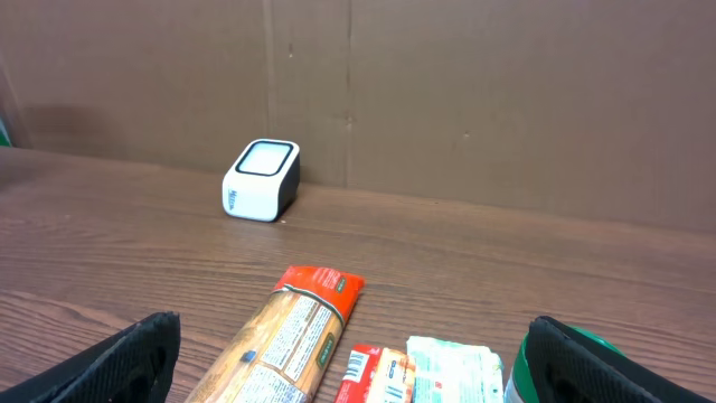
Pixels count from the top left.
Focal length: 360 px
The camera's distance to the point at (317, 125) comes out to 0.627m.
The camera's distance to the point at (516, 259) comes out to 0.461m.
The camera's distance to the point at (205, 381) comes out to 0.258m.
The camera's distance to the point at (48, 95) comes out to 0.765m.
The camera's distance to the point at (223, 376) comes out to 0.257m.
